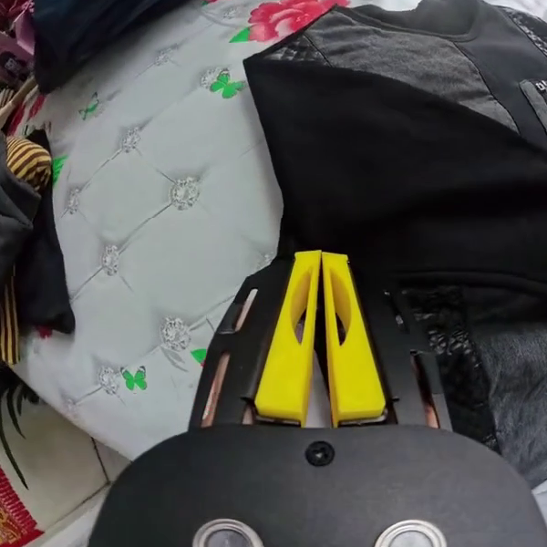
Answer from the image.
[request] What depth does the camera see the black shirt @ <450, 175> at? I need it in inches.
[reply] 5.4in
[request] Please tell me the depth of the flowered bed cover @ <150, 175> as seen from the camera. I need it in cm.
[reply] 22.7cm
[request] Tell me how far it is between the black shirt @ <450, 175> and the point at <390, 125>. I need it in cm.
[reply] 5.6cm
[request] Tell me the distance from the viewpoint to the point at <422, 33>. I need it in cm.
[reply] 14.9cm
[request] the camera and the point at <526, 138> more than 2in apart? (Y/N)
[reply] Y
